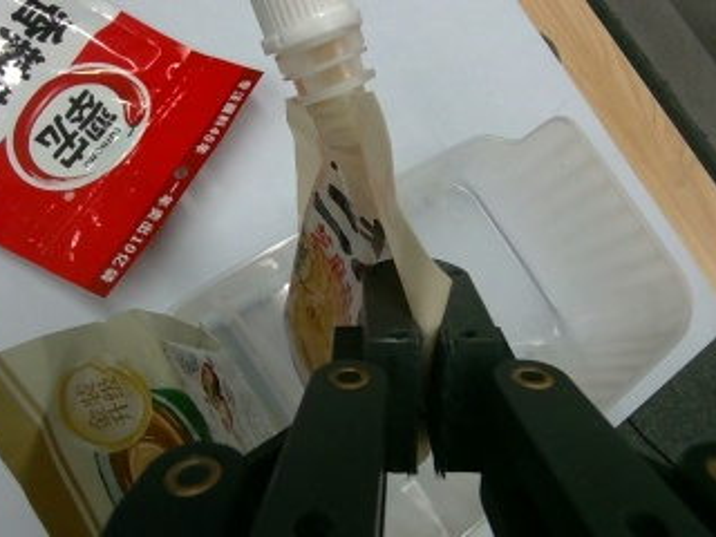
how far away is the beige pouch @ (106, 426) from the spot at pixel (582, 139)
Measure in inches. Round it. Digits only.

9

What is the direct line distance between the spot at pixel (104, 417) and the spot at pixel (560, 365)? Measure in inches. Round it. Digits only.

11

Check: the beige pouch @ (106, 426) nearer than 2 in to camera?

No

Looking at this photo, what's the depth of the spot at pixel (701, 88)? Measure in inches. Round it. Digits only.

50

